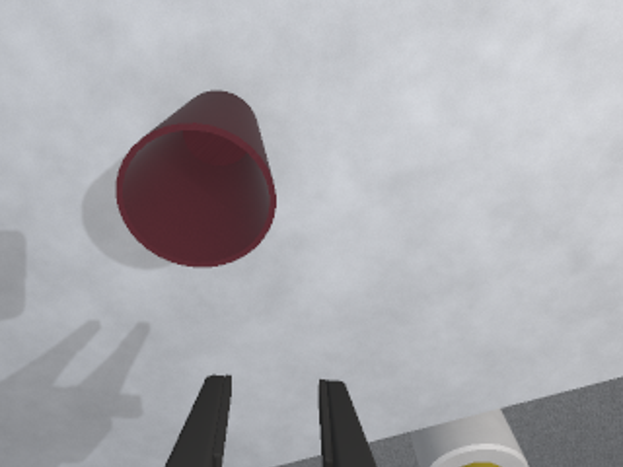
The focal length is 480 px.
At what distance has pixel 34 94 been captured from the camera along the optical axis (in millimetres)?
270

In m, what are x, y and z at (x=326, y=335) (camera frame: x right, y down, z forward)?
(0.010, 0.079, 0.377)

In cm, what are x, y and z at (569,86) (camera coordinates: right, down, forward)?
(14.8, -8.5, 29.3)

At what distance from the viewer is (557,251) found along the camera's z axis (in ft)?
1.153

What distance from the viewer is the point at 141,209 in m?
0.219

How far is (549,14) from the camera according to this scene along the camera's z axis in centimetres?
27.2

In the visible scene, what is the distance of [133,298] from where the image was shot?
348mm

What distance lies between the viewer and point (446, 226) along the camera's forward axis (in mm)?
335

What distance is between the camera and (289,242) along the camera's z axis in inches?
13.10

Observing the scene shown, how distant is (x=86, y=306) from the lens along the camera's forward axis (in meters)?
0.349
